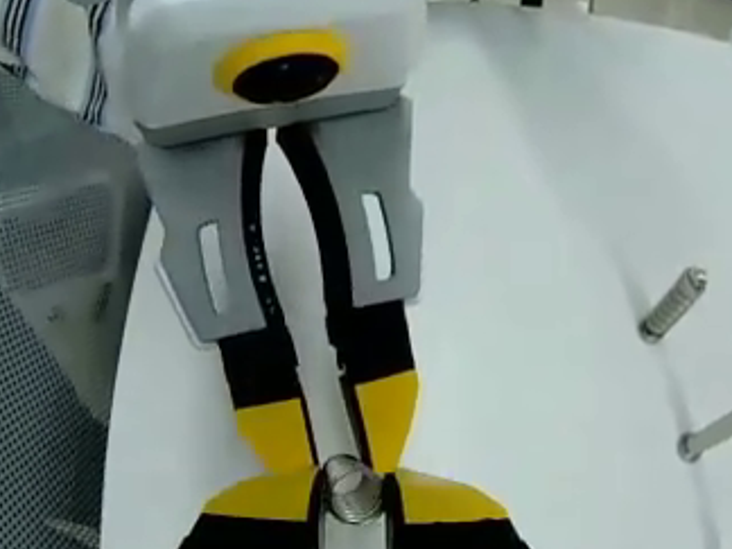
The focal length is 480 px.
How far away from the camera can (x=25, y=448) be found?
0.645ft

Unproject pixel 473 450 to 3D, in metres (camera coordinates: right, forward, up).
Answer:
(0.050, 0.209, -0.082)

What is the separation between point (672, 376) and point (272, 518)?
240 mm

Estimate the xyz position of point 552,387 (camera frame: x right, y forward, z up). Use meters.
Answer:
(0.095, 0.227, -0.058)

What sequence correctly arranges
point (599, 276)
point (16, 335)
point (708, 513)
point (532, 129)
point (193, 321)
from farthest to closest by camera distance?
point (532, 129) → point (599, 276) → point (16, 335) → point (708, 513) → point (193, 321)

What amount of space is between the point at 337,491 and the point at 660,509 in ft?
0.585

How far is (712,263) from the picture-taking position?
0.274 meters

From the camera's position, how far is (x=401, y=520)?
8.5cm

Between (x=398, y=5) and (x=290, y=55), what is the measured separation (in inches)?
0.90

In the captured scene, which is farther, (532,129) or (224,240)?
(532,129)

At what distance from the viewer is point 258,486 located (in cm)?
9.7

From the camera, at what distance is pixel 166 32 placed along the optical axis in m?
0.070

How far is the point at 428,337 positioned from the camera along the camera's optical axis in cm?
24.3

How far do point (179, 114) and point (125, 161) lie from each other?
257mm

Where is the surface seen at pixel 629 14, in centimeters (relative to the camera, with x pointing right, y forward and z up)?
(160.9, 226.0, 155.2)

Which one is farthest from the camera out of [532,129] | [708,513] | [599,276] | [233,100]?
[532,129]

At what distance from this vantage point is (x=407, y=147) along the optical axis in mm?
143

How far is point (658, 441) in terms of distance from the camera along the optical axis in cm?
20.6

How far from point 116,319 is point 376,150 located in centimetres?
23.7

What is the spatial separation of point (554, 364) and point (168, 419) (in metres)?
0.198

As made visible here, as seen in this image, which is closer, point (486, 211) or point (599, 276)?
point (599, 276)

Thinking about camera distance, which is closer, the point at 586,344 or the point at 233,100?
the point at 233,100

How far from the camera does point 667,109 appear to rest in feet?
1.252
